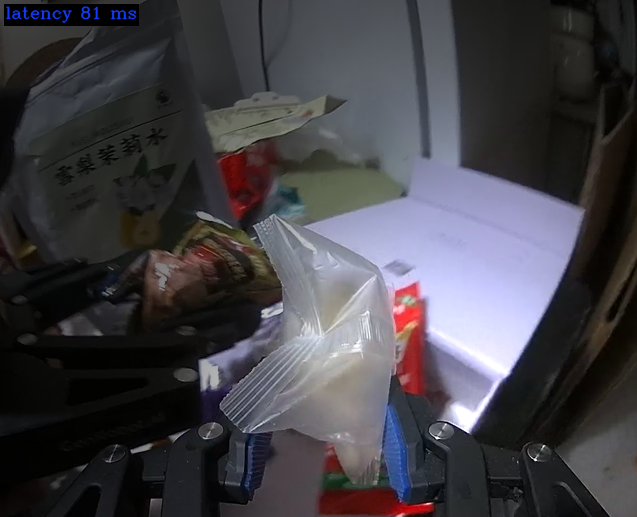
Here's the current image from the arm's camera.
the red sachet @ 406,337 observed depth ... 0.18 m.
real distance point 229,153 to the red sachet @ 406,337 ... 0.26 m.
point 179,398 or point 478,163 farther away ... Point 478,163.
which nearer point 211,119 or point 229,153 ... Point 229,153.
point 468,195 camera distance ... 0.36 m.
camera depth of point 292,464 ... 0.19 m.
